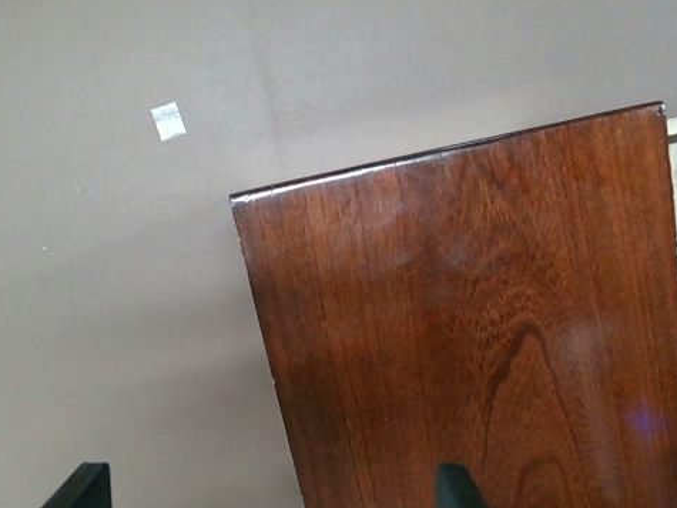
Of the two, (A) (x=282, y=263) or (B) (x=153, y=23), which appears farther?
(B) (x=153, y=23)

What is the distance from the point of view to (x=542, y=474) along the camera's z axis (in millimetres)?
355

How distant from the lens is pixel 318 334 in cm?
32.7

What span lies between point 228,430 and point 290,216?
0.314 meters

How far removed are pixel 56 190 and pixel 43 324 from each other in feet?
0.424

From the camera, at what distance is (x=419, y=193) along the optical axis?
32.3 centimetres

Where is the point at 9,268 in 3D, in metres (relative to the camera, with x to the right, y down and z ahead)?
(-0.310, 0.014, 0.502)

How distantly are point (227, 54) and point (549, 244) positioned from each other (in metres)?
0.329

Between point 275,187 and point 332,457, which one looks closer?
point 275,187

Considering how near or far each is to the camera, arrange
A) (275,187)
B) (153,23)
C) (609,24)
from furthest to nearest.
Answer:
(609,24) → (153,23) → (275,187)

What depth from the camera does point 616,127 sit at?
0.329 meters

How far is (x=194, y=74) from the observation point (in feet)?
1.634

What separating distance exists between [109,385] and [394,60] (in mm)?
413

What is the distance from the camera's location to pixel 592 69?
1.759 feet

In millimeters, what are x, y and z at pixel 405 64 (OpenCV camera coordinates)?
(61, -173, 517)

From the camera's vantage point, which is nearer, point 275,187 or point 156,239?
point 275,187

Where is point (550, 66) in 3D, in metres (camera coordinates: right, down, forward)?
(0.198, -0.175, 0.532)

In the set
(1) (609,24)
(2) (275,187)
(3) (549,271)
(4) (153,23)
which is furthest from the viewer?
(1) (609,24)

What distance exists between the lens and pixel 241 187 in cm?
51.6

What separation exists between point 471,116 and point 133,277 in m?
0.353

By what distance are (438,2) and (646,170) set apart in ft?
0.883

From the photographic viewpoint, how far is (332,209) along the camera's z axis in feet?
1.046

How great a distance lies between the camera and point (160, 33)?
0.490 metres
